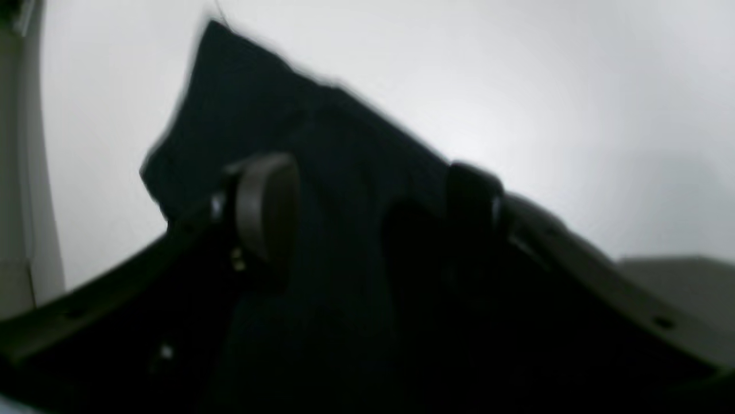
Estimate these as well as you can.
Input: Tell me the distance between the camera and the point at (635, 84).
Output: Depth: 12.5cm.
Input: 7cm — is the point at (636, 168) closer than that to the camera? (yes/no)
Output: no
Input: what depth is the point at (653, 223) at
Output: 11.9cm or so.
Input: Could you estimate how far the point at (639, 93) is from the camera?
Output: It's about 12.5cm away.
